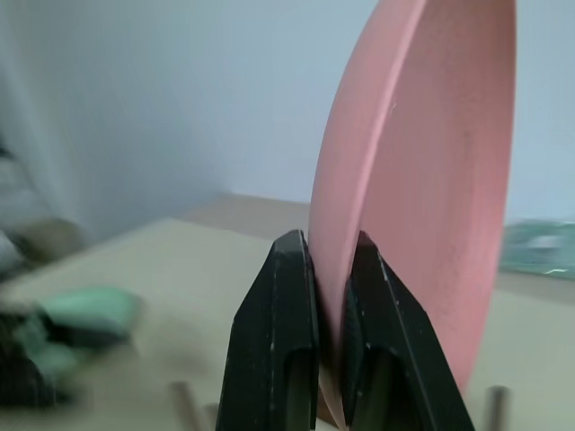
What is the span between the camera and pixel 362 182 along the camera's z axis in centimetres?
6.5

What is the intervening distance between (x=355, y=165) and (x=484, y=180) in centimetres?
16.7

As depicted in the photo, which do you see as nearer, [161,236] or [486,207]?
[486,207]

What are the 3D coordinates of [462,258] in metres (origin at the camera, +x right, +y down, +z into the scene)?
(0.101, 0.024, 0.198)

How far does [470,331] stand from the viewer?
19.4 centimetres

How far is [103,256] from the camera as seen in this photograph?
0.810 metres

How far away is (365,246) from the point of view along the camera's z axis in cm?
7.3

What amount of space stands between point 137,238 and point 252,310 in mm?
856

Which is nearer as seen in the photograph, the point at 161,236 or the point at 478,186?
the point at 478,186

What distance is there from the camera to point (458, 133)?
17.7 cm

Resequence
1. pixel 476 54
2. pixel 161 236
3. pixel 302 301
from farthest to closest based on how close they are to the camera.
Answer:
pixel 161 236 > pixel 476 54 > pixel 302 301

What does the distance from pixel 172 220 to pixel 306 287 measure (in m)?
0.872

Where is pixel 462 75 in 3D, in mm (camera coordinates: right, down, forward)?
(80, -62, 156)

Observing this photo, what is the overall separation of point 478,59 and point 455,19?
3.7 centimetres

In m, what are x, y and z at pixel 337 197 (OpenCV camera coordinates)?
(0.010, -0.003, 0.068)

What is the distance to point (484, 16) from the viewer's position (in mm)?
137

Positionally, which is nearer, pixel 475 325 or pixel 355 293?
pixel 355 293

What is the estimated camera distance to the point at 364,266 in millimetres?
68

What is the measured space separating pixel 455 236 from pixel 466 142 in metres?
0.051

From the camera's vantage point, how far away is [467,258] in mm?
200

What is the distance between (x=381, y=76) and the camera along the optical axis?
65 millimetres

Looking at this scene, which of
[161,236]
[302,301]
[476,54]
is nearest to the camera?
[302,301]
